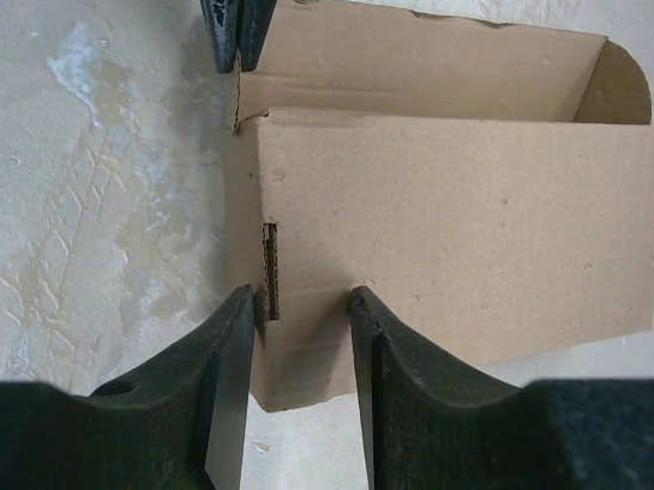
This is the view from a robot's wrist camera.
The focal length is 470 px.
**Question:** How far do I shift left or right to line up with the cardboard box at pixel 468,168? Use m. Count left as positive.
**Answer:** -0.057

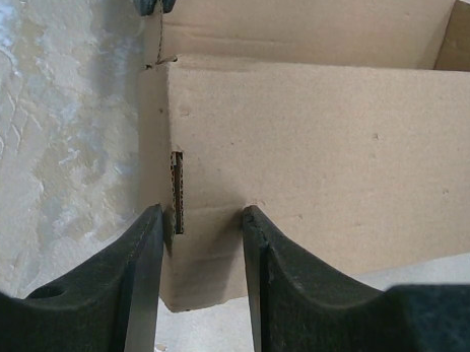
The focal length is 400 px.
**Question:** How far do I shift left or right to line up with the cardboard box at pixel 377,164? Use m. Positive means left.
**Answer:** -0.075

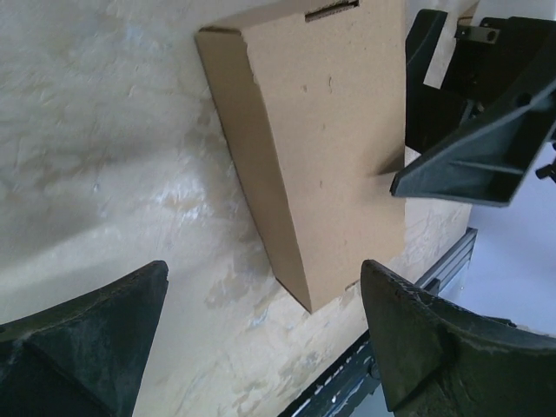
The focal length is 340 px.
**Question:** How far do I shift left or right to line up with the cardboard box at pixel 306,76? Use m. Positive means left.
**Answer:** -0.020

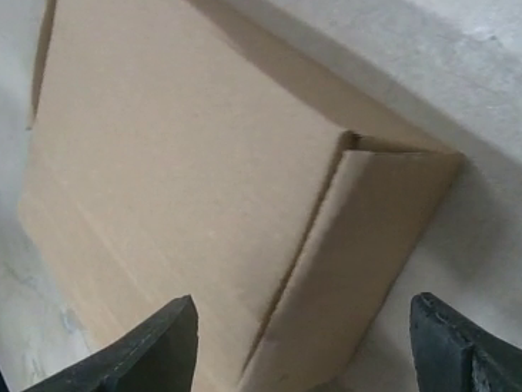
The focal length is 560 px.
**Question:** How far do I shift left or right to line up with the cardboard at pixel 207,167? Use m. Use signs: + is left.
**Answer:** +0.028

